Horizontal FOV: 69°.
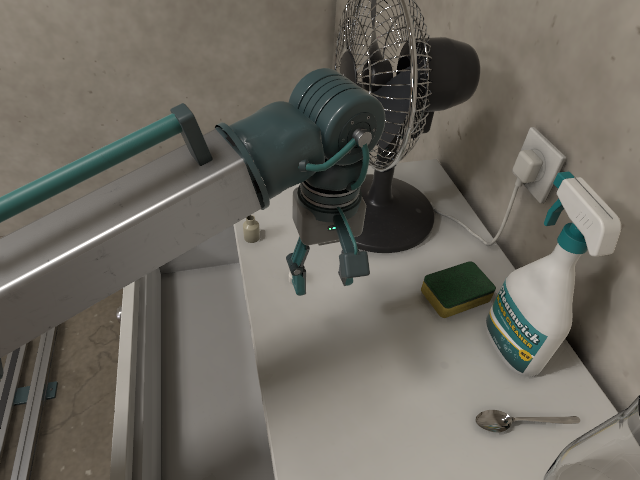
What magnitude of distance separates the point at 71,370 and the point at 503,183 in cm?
155.9

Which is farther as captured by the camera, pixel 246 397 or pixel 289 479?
pixel 246 397

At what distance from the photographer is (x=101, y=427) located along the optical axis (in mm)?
1504

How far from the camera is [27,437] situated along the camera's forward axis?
1.437m

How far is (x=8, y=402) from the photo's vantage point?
4.991 feet

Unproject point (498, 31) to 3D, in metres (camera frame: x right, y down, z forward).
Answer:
(0.293, -0.342, 0.765)

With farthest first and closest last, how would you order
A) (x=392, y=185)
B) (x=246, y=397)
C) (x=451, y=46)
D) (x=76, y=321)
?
(x=76, y=321) → (x=392, y=185) → (x=246, y=397) → (x=451, y=46)

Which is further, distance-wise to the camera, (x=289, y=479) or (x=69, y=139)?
(x=69, y=139)

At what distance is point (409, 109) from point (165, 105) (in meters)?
1.364

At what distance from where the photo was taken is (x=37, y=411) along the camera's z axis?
149.1cm

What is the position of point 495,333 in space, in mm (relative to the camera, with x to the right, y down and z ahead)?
(247, 132, 656)

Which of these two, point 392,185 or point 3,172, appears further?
point 3,172

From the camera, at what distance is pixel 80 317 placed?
1.801 m

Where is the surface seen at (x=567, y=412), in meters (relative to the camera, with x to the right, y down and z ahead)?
(0.321, 0.224, 0.604)

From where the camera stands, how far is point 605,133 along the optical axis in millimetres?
586

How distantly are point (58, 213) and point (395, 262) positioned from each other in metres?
0.535

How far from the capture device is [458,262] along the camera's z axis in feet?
2.586

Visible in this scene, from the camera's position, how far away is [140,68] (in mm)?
1596

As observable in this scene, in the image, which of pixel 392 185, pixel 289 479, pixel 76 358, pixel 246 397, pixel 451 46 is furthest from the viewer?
pixel 76 358

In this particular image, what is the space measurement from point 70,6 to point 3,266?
141.2cm

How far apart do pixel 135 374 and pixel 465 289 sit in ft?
1.643

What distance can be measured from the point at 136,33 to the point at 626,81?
1447 millimetres

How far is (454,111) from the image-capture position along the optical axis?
93.4 centimetres
